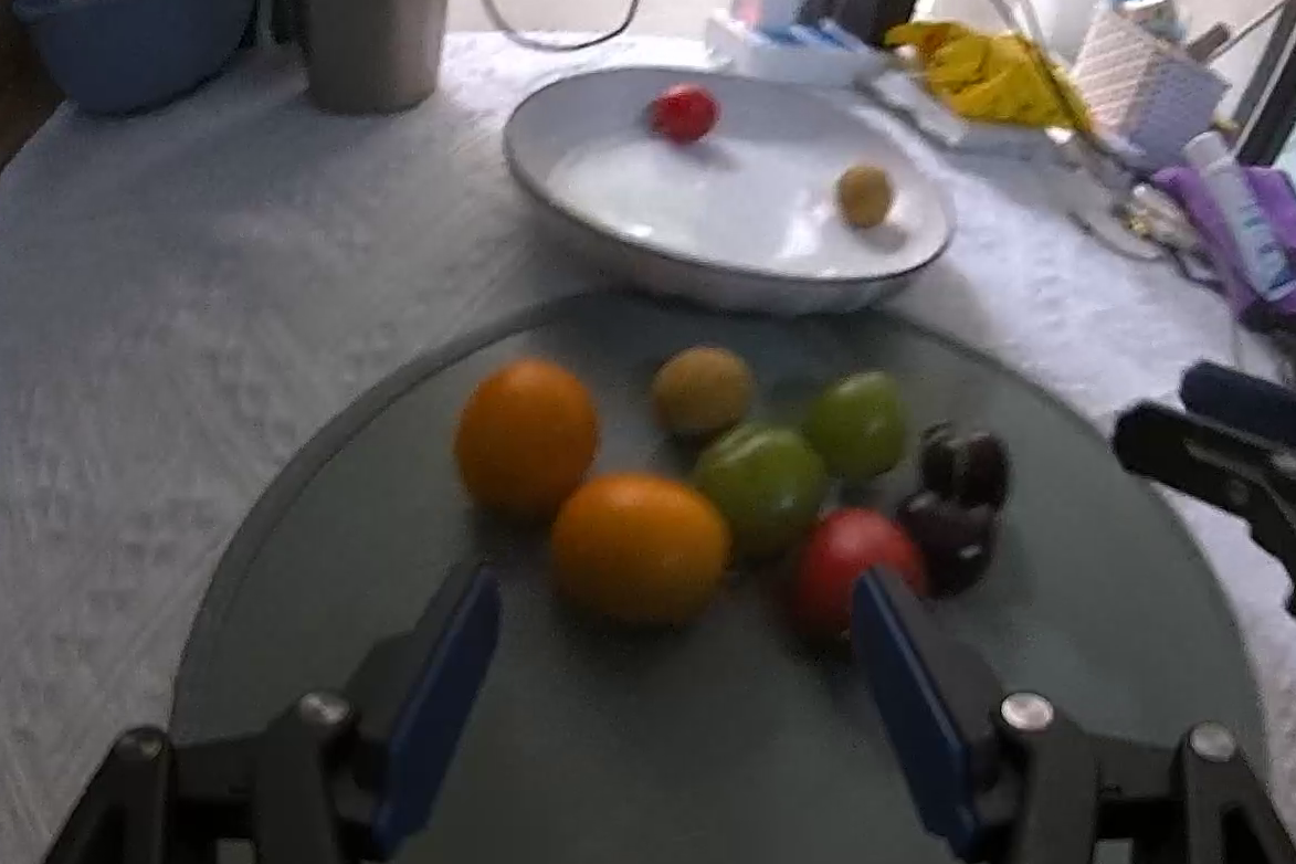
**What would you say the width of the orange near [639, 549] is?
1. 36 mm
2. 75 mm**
1

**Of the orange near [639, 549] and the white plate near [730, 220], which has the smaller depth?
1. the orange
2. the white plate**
1

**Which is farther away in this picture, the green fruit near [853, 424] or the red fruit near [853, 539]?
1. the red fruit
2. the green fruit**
2

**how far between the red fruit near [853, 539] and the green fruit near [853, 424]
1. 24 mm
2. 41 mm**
2

